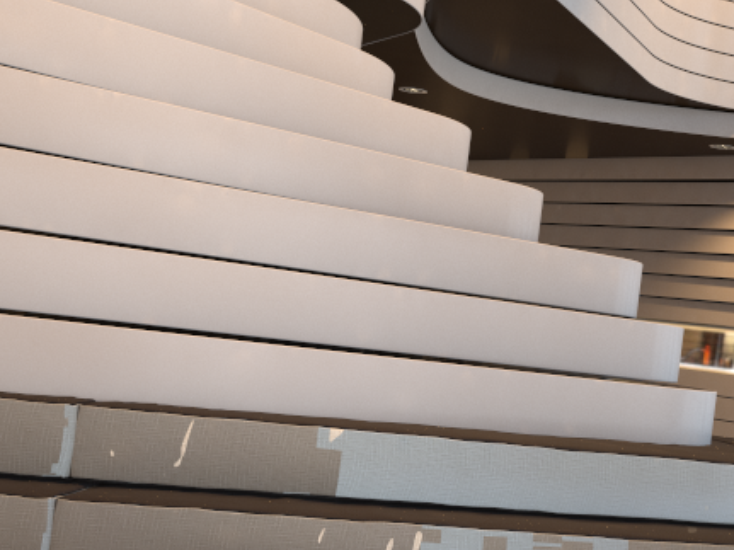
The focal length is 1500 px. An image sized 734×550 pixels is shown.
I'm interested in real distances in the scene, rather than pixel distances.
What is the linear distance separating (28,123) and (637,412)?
185cm

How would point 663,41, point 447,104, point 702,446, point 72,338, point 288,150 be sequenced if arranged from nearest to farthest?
point 72,338, point 288,150, point 702,446, point 663,41, point 447,104

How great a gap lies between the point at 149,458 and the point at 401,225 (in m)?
1.03

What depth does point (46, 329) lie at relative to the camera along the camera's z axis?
10.8 feet

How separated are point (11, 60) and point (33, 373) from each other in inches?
28.0

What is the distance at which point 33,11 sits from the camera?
3.44 meters

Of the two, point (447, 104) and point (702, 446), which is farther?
point (447, 104)

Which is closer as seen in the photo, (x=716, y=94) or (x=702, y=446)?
(x=702, y=446)

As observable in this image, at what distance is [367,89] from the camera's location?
4656 millimetres

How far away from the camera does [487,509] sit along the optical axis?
3662 mm

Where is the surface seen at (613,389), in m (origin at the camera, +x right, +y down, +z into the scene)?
(0.68, 0.31, 4.11)

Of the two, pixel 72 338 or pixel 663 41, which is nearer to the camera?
pixel 72 338

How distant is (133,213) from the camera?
349cm

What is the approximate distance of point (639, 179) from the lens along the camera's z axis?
11.9m

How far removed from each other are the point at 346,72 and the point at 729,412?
25.0 feet

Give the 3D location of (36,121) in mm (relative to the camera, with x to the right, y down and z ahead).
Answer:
(-739, -343, 3396)

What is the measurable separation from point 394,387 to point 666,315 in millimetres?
8471

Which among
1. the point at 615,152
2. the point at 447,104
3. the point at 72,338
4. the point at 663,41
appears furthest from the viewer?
the point at 615,152

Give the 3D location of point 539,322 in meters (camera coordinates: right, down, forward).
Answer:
(0.48, 0.13, 4.13)

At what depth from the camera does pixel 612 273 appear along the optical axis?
14.5 ft

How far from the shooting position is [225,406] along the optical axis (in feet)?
11.4

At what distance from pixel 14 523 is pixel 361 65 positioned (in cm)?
208

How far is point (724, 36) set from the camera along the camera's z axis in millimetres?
10084
